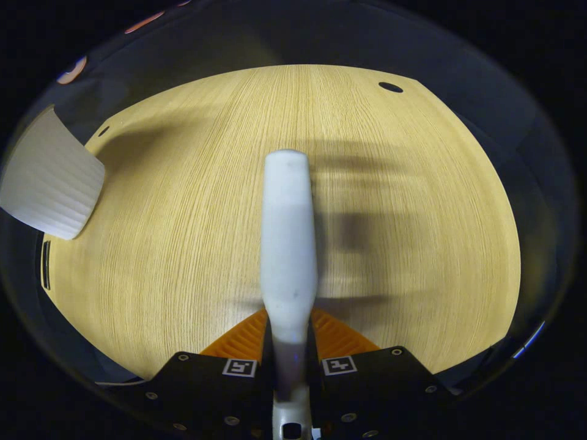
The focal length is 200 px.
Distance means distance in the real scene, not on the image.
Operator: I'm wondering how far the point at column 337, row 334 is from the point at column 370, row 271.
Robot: approximately 84 millimetres
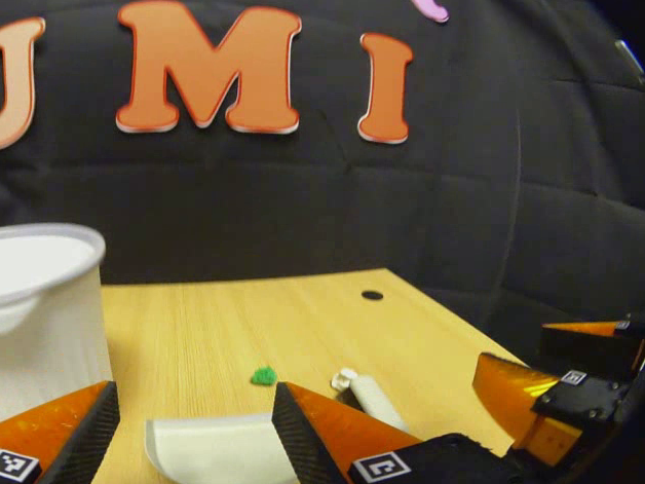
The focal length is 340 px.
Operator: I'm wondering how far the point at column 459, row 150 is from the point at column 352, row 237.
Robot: approximately 406 millimetres
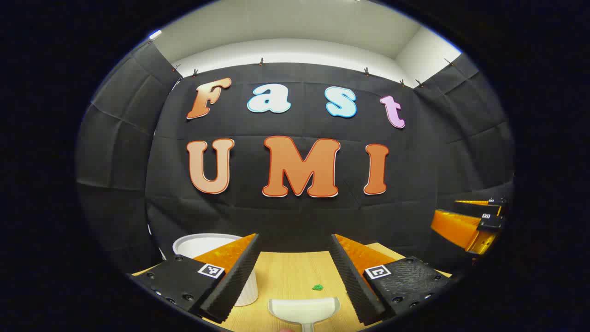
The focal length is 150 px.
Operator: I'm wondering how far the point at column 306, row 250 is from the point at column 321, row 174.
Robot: approximately 466 millimetres
